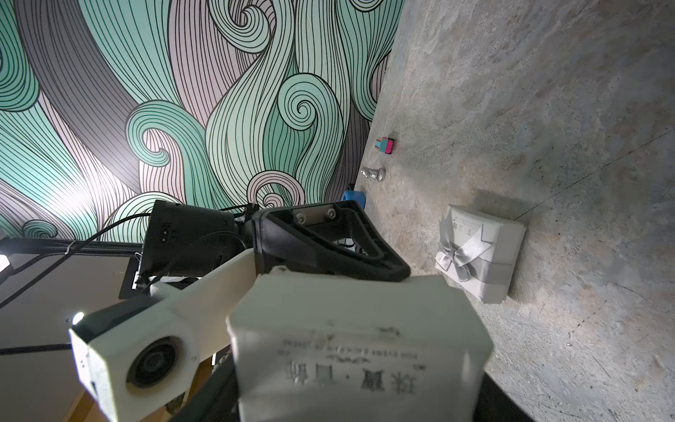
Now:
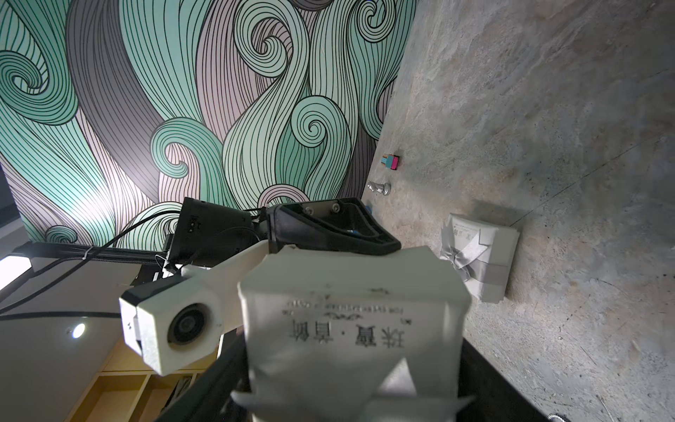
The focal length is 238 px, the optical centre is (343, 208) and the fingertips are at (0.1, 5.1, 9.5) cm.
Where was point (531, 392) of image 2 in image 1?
[535, 398]
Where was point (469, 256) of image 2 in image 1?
[470, 253]
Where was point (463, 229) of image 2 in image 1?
[463, 223]
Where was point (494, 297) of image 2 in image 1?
[496, 297]
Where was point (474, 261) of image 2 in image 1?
[475, 259]
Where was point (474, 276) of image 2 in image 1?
[475, 275]
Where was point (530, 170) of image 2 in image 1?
[540, 156]
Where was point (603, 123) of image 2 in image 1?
[632, 103]
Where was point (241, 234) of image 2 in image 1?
[223, 239]
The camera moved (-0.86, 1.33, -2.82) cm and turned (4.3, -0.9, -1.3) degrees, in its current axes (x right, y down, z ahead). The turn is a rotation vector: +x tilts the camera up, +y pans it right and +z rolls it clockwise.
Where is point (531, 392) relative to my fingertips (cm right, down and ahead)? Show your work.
Same point in image 1: (535, 398)
Lens distortion: small
Corrected for the turn = (535, 398) rotated by (-4.3, 0.9, 1.3) degrees = (550, 437)
Disparity in y = 437 - 392 = 45 px
Pixels from centre = 437 - 208 = 229 px
Depth = (focal length * move down - pixels from centre * move ahead) / disparity = (238 * 1.33 - 229 * (-2.82)) / 45 = (316.54 - (-645.78)) / 45 = 962.32 / 45 = 21.4 cm
Right of the camera: about 17.0 cm
Down from the camera: about 15.5 cm
From the fingertips = (right, down, depth) - fingertips = (17.0, 15.5, 21.4) - (0.1, 5.1, 9.5) = (16.9, 10.4, 11.9) cm
Is that point where the fingertips would close? no
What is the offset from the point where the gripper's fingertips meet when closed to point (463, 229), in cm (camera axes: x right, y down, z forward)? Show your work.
Same point in image 1: (463, 223)
Lens distortion: small
Corrected for the turn = (463, 223) rotated by (-4.3, 0.9, 1.3) degrees = (468, 244)
Disparity in y = 244 - 229 = 15 px
Pixels from centre = 244 - 208 = 36 px
Depth = (focal length * move down - pixels from centre * move ahead) / disparity = (238 * 1.33 - 36 * (-2.82)) / 15 = (316.54 - (-101.52)) / 15 = 418.06 / 15 = 27.9 cm
Right of the camera: about 14.1 cm
Down from the camera: about 2.3 cm
From the fingertips = (right, down, depth) - fingertips = (14.1, 2.3, 27.9) - (0.1, 5.1, 9.5) = (14.0, -2.8, 18.4) cm
Is that point where the fingertips would close? no
